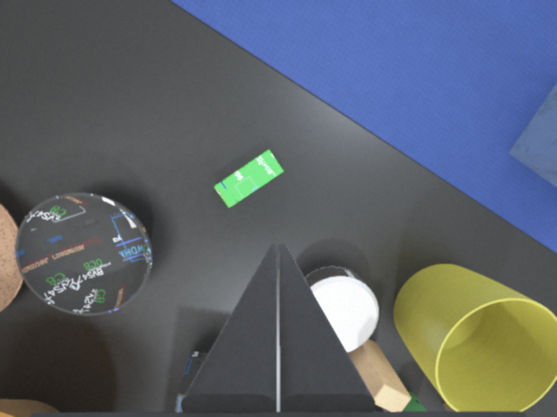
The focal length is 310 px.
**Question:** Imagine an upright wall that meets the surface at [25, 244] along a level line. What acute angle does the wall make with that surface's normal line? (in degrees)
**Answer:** 74

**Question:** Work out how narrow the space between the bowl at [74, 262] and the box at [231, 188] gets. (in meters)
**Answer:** 0.073

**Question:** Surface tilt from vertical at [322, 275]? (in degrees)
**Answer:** 1

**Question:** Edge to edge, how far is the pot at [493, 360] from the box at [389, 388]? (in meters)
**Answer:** 0.023

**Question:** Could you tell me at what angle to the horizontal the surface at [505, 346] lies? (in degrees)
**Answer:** 86

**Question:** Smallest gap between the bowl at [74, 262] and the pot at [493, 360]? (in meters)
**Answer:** 0.254

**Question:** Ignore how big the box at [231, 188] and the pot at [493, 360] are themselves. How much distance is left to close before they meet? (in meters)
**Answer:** 0.183

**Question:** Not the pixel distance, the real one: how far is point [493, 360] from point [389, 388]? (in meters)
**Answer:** 0.139

